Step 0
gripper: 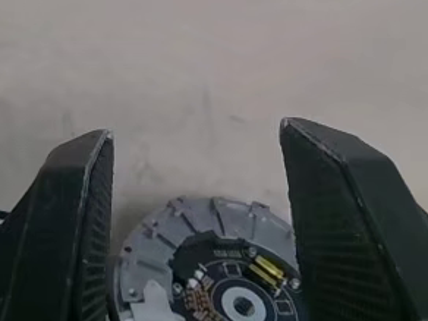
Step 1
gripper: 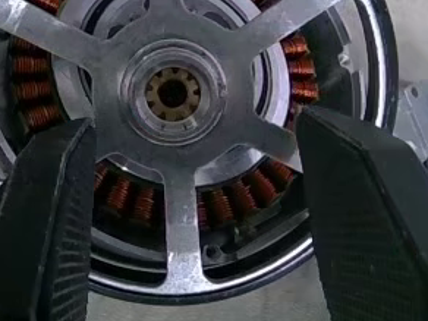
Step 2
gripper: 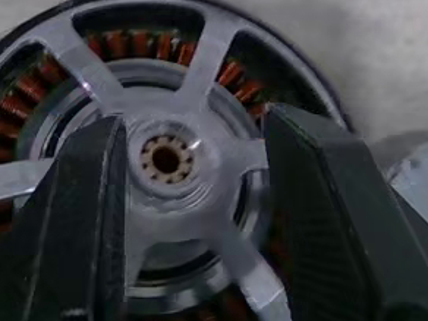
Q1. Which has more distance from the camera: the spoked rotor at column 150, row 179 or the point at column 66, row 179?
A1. The spoked rotor at column 150, row 179.

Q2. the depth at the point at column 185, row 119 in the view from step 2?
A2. 0.118 meters.

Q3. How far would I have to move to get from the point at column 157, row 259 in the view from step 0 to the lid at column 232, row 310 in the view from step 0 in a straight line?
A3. 0.029 meters.

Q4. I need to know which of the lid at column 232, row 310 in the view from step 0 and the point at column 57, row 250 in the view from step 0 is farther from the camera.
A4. The lid at column 232, row 310 in the view from step 0.

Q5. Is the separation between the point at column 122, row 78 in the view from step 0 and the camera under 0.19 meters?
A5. No.

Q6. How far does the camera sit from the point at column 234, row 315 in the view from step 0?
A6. 0.198 meters.

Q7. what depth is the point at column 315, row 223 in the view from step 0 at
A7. 0.086 meters.

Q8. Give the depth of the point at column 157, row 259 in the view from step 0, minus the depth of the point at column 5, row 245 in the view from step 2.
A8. 0.136 meters.

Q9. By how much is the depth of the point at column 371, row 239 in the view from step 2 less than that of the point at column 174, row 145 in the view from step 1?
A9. 0.038 meters.

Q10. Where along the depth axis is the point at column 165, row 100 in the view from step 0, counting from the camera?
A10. 0.280 meters.

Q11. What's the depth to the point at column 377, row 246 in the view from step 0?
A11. 0.069 meters.

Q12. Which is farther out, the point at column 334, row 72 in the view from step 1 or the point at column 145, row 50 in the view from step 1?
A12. The point at column 334, row 72 in the view from step 1.

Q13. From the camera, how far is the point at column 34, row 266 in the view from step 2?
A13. 0.064 meters.

